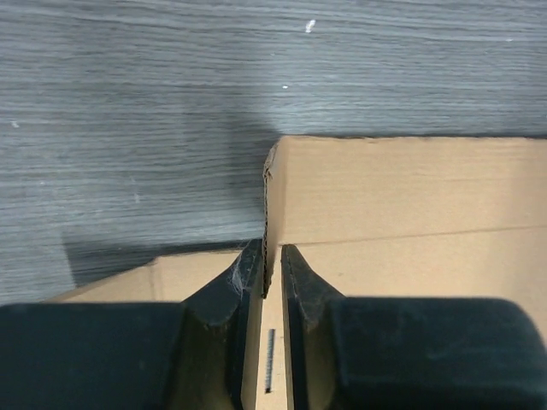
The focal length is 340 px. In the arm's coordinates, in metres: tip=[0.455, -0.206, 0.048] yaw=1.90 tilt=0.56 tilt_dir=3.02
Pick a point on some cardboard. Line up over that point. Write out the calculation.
Cardboard: at (402, 217)
Going straight down, the gripper lands at: (253, 216)
Offset right in the picture ≈ 0.089 m
Offset up in the picture ≈ -0.008 m
Picture right, in the arm's axes = (cos(yaw), sin(yaw)) = (cos(1.90), sin(1.90)) = (-0.323, 0.946)
Picture up, in the arm's axes = (-sin(yaw), cos(yaw)) = (-0.946, -0.323)
Move = offset right * picture right + offset up * picture up = 0.089 * (-0.323, 0.946) + (-0.008) * (-0.946, -0.323) = (-0.021, 0.087) m
Target = tip + move = (0.455, -0.206) + (-0.021, 0.087) = (0.434, -0.119) m
Distance to move = sqrt((-0.021)^2 + 0.087^2) = 0.089 m
Lined up already (within 0.02 m)? 0.089 >= 0.02, so no
